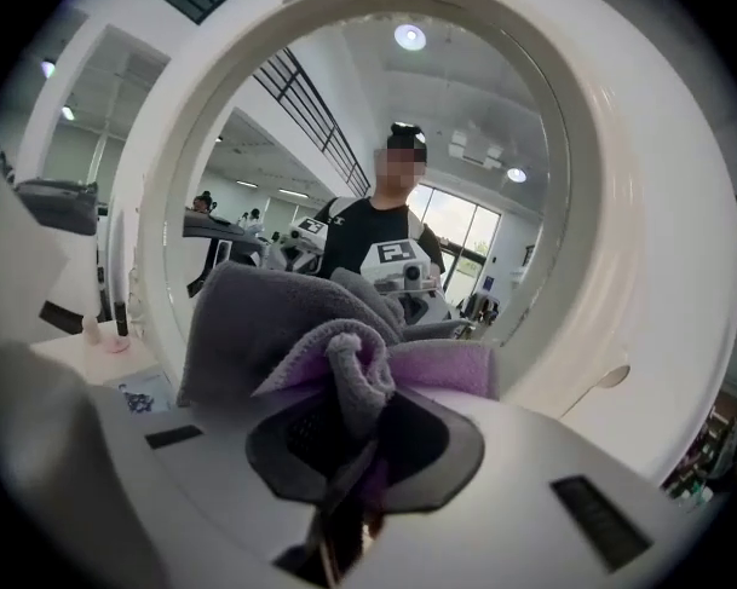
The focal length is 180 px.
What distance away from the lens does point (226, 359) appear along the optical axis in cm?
8.0

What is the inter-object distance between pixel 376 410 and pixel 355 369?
0.02 m

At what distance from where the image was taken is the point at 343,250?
55.7 centimetres

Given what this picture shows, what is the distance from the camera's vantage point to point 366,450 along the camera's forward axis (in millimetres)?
85

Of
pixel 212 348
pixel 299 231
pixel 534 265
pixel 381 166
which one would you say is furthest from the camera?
pixel 381 166

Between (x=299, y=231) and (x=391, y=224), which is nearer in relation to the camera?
(x=299, y=231)

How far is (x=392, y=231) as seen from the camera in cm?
54.5

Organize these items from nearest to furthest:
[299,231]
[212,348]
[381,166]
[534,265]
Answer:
[212,348]
[534,265]
[299,231]
[381,166]

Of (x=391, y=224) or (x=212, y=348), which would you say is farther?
(x=391, y=224)

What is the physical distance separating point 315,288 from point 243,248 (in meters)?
0.96

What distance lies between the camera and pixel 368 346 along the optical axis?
0.09 m

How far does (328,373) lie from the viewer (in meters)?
0.09

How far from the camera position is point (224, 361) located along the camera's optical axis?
7.9 centimetres

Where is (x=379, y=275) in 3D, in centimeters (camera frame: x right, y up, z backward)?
(1.4, 2.4, -22.7)

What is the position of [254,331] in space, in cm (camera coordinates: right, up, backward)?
(-6.0, -2.0, -8.7)

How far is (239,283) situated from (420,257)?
19.8 centimetres

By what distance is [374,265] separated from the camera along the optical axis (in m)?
0.23

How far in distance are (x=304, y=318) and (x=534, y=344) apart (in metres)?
0.12

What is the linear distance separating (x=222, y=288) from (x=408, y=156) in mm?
597

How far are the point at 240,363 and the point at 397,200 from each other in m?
0.61

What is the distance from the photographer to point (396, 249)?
0.24 meters

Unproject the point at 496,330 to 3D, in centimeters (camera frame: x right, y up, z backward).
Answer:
(8.8, -2.6, -11.1)

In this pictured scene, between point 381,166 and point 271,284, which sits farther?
point 381,166
